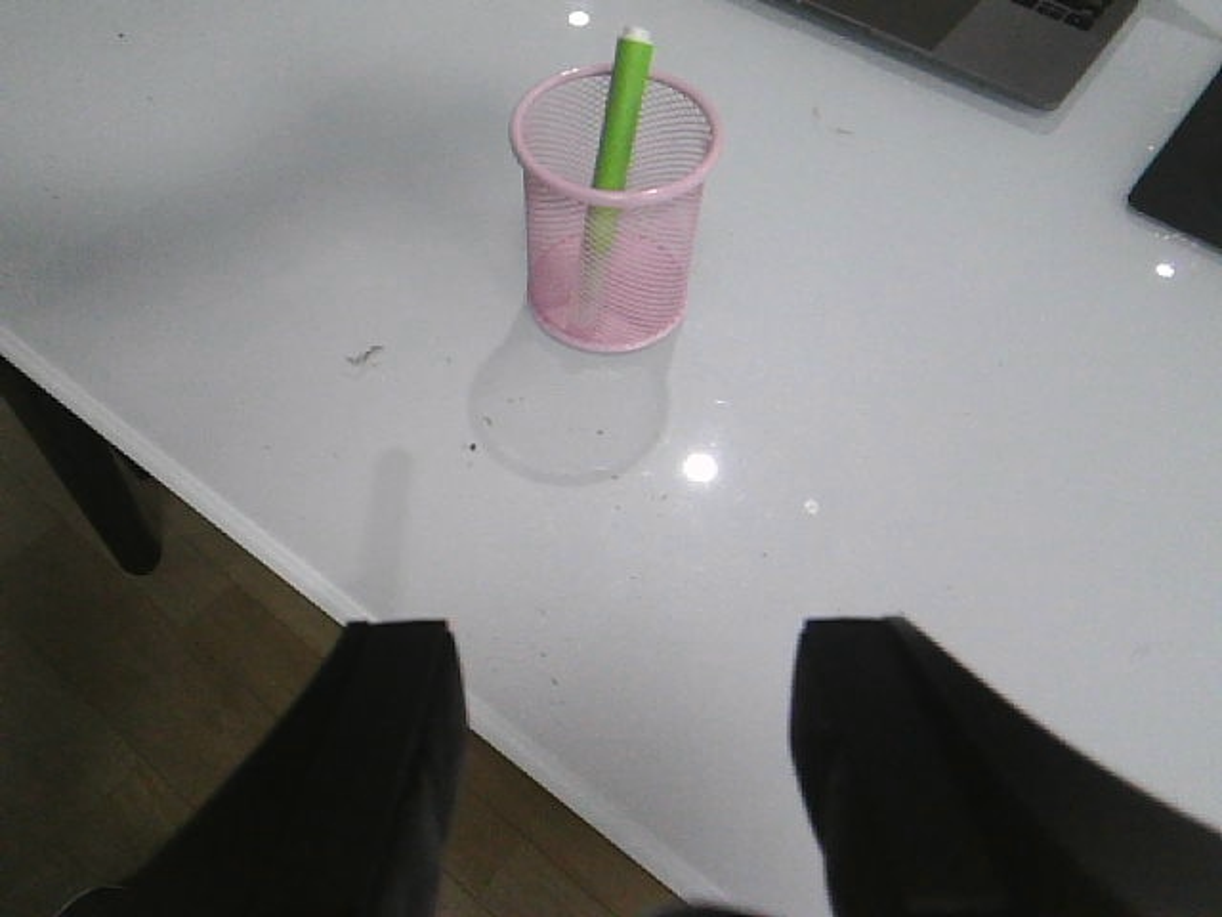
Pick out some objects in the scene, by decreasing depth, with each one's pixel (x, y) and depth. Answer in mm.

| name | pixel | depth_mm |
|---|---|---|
| pink mesh pen holder | [608, 270] | 411 |
| green marker | [634, 52] | 402 |

